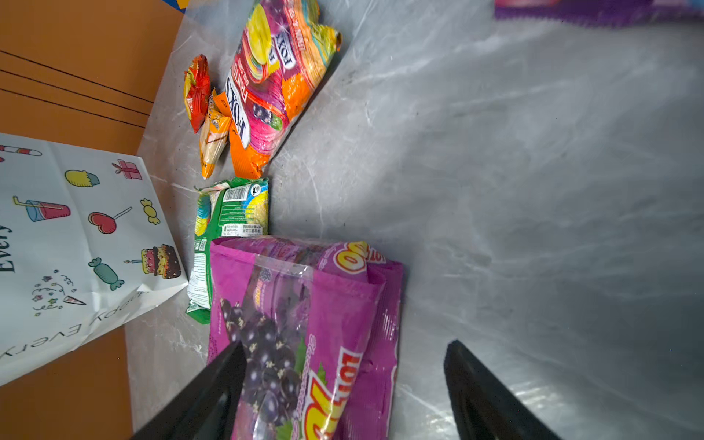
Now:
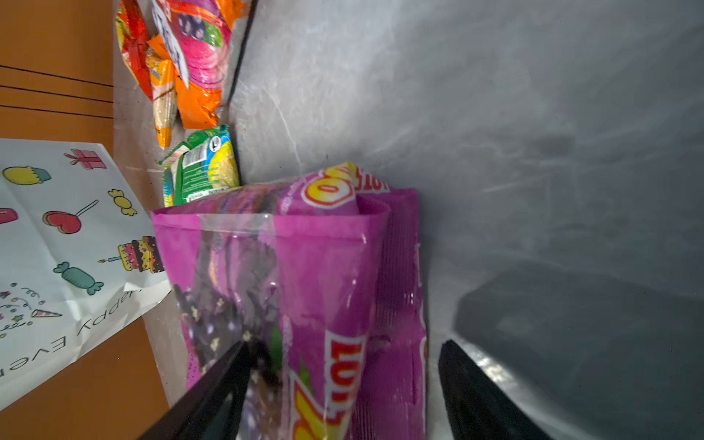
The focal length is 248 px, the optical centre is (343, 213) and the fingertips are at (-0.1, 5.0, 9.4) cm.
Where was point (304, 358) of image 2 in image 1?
[322, 362]
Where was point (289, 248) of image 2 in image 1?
[320, 292]
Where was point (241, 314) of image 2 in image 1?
[277, 329]
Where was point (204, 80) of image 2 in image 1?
[260, 147]
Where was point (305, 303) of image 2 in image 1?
[327, 329]
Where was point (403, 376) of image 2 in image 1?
[378, 391]
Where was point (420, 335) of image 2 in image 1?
[392, 363]
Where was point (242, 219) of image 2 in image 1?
[288, 265]
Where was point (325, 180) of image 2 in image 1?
[349, 252]
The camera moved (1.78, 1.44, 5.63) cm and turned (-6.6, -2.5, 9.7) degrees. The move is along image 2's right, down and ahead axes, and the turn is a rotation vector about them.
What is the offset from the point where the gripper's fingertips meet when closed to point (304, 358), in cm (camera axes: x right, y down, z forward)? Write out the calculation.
In image 1: (322, 362)
Lens distortion: small
Without the rotation = (322, 362) rotated by (6.6, 2.5, -9.7) degrees = (355, 326)
Disparity in x = 355 − 304 = 51 px
Pixels from centre = 355 − 343 = 12 px
Depth = (focal length × move right − pixels from centre × move ahead) / disparity = (248 × 1.78 − 12 × 5.63) / 51 = (441.44 − 67.56) / 51 = 373.88 / 51 = 7.3 cm
Right of the camera ≈ -1.2 cm
Down from the camera ≈ 4.0 cm
From the fingertips = (right, down, depth) − fingertips = (-1.2, 4.0, 7.3) − (-0.1, 5.0, 9.4) = (-1.1, -1.0, -2.1) cm
Would the fingertips close on that exact spot? no
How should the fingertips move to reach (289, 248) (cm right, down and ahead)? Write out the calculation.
In image 1: (320, 292)
Lens distortion: small
Without the rotation = (320, 292) rotated by (6.6, 2.5, -9.7) degrees = (342, 263)
Disparity in x = 342 − 289 = 53 px
Pixels from centre = 342 − 343 = -1 px
Depth = (focal length × move right − pixels from centre × move ahead) / disparity = (248 × 1.78 − (-1) × 5.63) / 53 = (441.44 − (-5.63)) / 53 = 447.07 / 53 = 8.4 cm
Right of the camera = (x − centre x) × depth / focal length = (289 − 343) × 8.4 / 248 = -1.8 cm
Down from the camera = (y − centre y) × depth / focal length = (248 − 213) × 8.4 / 248 = 1.2 cm
From the fingertips = (right, down, depth) − fingertips = (-1.8, 1.2, 8.4) − (-0.1, 5.0, 9.4) = (-1.7, -3.8, -1.0) cm
Would the fingertips close on that exact spot? no
